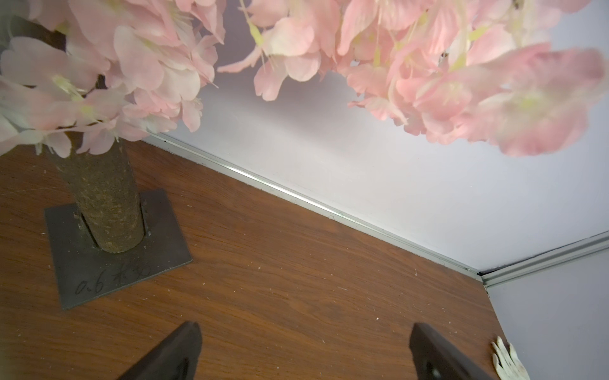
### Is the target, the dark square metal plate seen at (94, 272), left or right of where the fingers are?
Left

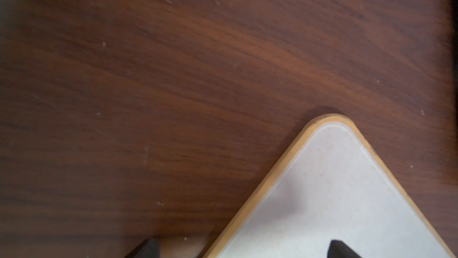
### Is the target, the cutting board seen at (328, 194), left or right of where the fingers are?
Right

